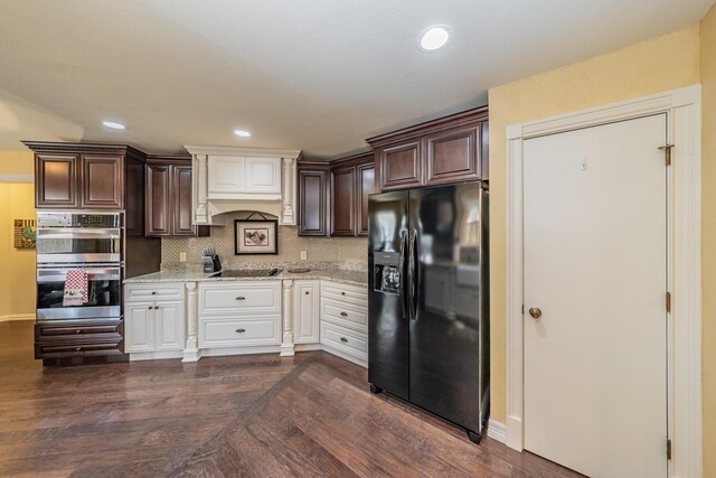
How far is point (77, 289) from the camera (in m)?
2.885
